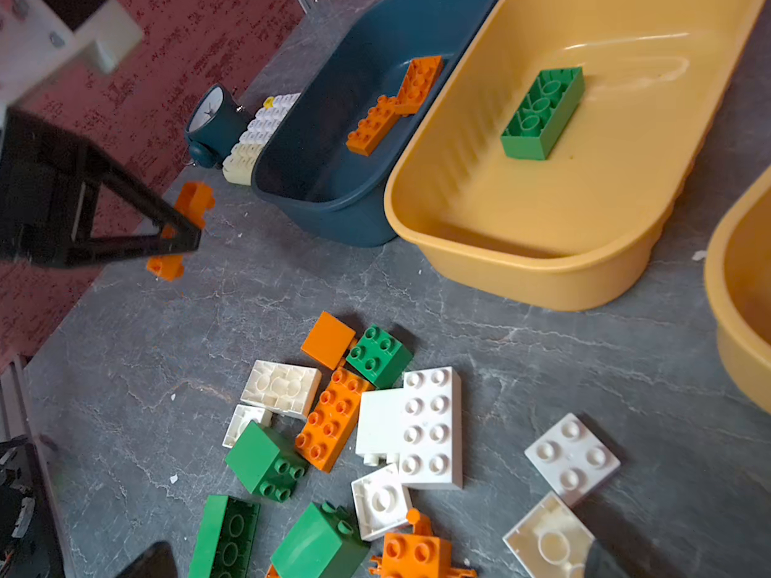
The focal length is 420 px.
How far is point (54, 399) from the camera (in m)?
0.516
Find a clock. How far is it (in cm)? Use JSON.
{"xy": [216, 126], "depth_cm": 52.7}
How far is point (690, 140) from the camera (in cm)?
18.9
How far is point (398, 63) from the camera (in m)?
0.450
